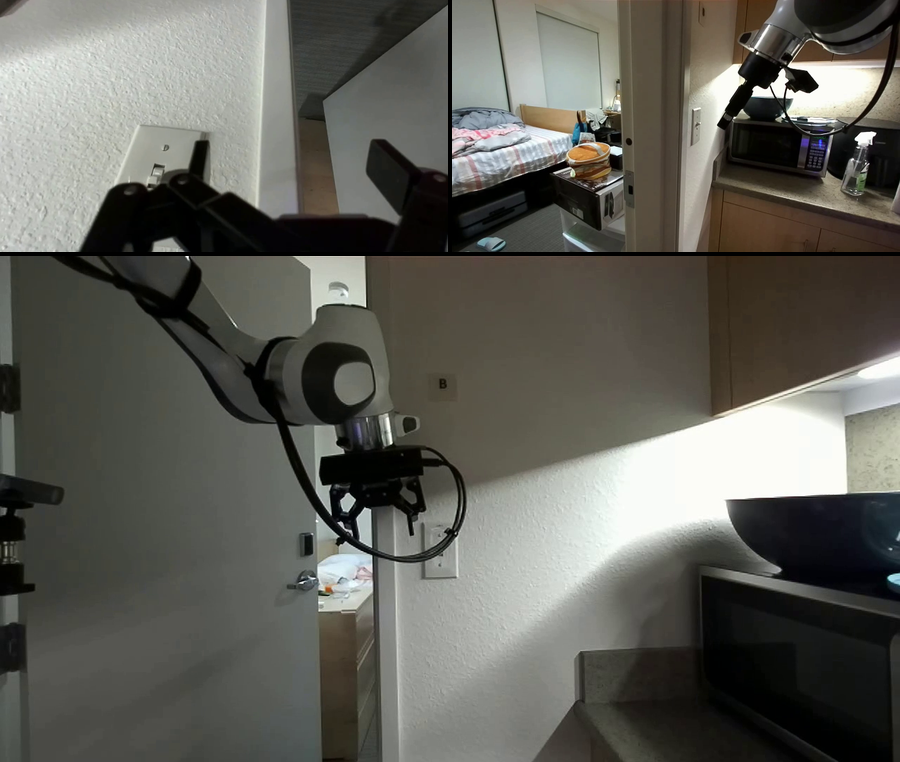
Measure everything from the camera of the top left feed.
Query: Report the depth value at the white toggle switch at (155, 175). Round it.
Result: 26 centimeters.
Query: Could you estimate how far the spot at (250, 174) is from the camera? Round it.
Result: 27 centimeters.
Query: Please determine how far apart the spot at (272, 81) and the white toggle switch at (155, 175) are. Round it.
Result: 17 centimeters.
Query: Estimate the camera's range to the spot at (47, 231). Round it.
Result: 23 centimeters.
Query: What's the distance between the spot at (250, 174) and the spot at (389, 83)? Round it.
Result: 103 centimeters.
